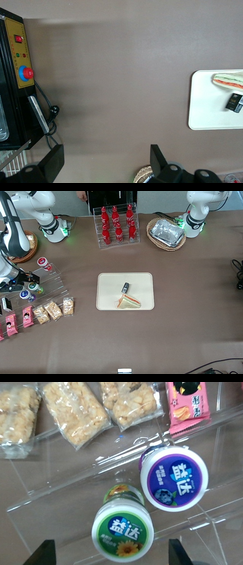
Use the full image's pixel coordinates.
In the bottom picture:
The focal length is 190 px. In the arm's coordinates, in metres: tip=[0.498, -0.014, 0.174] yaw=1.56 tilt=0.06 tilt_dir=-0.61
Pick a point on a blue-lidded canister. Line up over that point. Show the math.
Blue-lidded canister: at (174, 478)
Spot straight below the gripper: (115, 533)
Offset right in the image ≈ 0.048 m
Offset up in the image ≈ 0.049 m
Image right, in the arm's axes = (cos(yaw), sin(yaw)) = (cos(1.56), sin(1.56)) = (0.011, 1.000)
Image up, in the arm's axes = (-sin(yaw), cos(yaw)) = (-1.000, 0.011)
Move = offset right * image right + offset up * image up = 0.048 * (0.011, 1.000) + 0.049 * (-1.000, 0.011) = (-0.048, 0.049) m
Target = tip + move = (0.498, -0.014) + (-0.048, 0.049) = (0.450, 0.035) m
Length of the move = sqrt((-0.048)^2 + 0.049^2) = 0.069 m
Lined up to begin with (within 0.02 m)? 0.069 >= 0.02, so no
